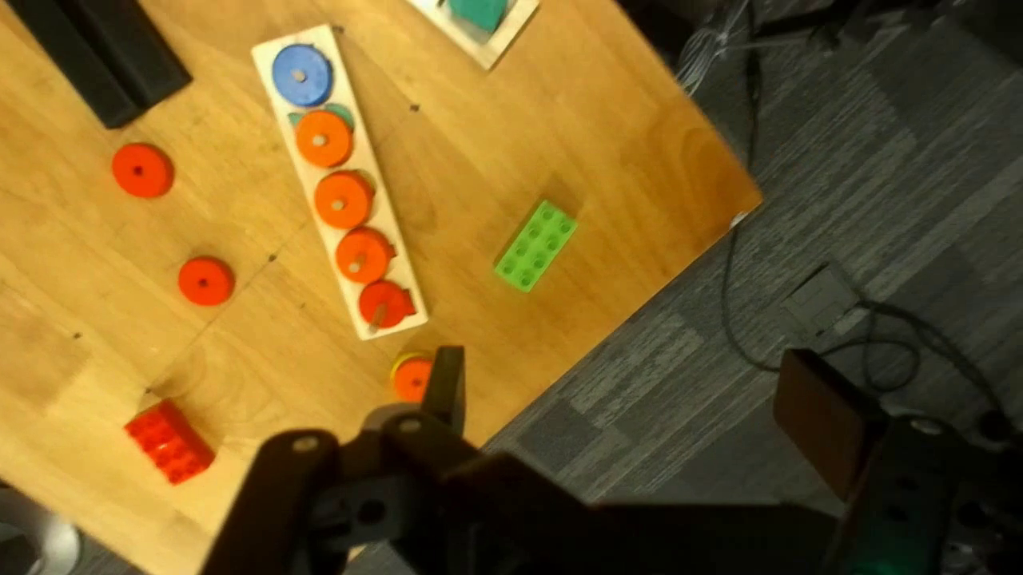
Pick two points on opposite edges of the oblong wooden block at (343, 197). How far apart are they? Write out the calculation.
Real size ≈ 21.2 cm
Endpoints: (290, 35), (389, 333)
Size in pixels = √((389 − 290)² + (333 − 35)²) = 314 px
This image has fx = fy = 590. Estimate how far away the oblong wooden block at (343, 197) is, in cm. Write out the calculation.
Depth = focal length × real size / size in pixels = 590 × 21.2 / 314 = 39.8 cm
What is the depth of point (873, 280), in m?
1.401
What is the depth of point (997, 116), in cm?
130.4
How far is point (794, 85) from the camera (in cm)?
125.2
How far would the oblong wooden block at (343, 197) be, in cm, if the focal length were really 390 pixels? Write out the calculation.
Depth = focal length × real size / size in pixels = 390 × 21.2 / 314 = 26.3 cm
